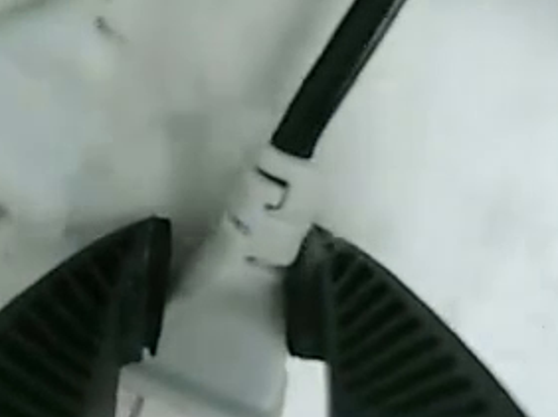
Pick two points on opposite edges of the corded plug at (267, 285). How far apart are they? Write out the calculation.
Real span ~ 3.6 cm
Opposite edges: (189, 415), (313, 211)
Span in the image = sqrt((313 - 189)**2 + (415 - 211)**2) = 239 px
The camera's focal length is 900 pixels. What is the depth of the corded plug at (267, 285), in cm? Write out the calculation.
Distance = focal length * real span / span in the image = 900 * 3.6 / 239 = 13.6 cm
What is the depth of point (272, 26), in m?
0.124
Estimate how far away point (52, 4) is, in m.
0.121
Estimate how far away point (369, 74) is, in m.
0.126
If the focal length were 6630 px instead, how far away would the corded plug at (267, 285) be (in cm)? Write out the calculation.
Distance = focal length * real span / span in the image = 6630 * 3.6 / 239 = 99.9 cm
